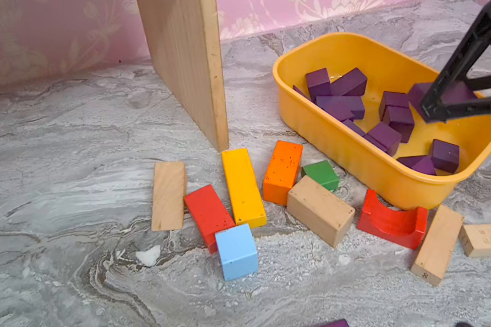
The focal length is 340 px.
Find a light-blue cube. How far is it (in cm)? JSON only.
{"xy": [235, 240], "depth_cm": 28.8}
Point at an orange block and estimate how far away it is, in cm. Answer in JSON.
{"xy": [285, 161], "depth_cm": 35.1}
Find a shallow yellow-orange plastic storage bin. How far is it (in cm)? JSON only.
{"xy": [339, 52], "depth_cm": 47.5}
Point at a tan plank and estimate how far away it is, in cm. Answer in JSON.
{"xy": [430, 265], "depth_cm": 29.6}
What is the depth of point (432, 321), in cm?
27.9
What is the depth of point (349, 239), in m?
0.327
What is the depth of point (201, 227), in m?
0.311
